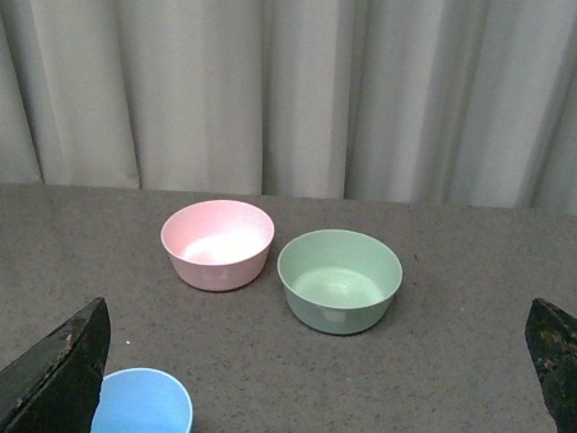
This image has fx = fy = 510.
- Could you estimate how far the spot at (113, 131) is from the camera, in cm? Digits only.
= 65.5
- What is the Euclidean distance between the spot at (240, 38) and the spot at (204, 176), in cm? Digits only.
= 19.7
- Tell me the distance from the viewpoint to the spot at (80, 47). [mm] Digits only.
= 584
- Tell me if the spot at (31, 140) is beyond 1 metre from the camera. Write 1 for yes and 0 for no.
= 0
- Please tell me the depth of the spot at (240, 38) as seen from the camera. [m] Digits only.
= 0.580
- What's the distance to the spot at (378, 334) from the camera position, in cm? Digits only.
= 47.8
